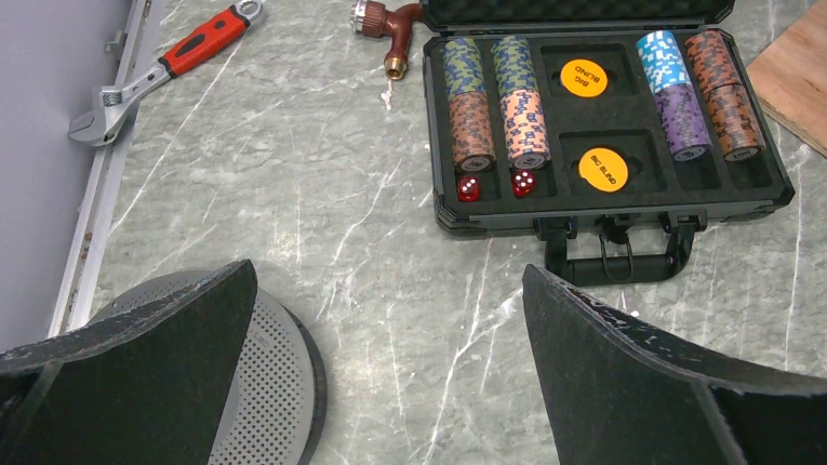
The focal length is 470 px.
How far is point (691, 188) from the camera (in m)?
0.45
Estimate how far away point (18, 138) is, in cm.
43.1
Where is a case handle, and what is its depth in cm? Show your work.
Location: (603, 270)
Edges: (622, 226), (625, 282)
Apparent size = √((625 − 622)² + (282 − 226)²) = 56 px
Real size ≈ 5.2 cm
Depth = focal length × real size / apparent size = 470 × 5.2 / 56 = 43.6 cm
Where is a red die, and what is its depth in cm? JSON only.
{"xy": [523, 181], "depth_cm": 43.5}
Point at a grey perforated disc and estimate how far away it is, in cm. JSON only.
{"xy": [271, 422], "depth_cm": 33.9}
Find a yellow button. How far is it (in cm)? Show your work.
Location: (603, 167)
Edges: (585, 152), (623, 186)
Apparent size = √((623 − 585)² + (186 − 152)²) = 51 px
Real size ≈ 4.8 cm
Depth = focal length × real size / apparent size = 470 × 4.8 / 51 = 44.2 cm
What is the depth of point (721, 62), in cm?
46.4
